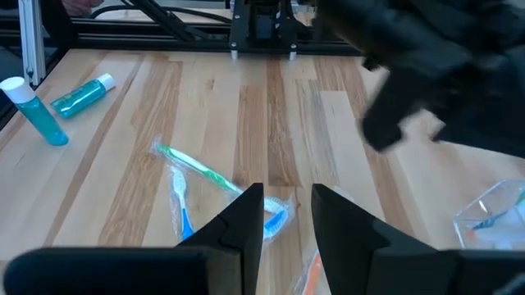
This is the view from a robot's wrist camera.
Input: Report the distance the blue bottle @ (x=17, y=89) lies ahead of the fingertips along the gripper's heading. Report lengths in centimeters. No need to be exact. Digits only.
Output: 19
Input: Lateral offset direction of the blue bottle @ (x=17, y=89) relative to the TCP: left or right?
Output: left
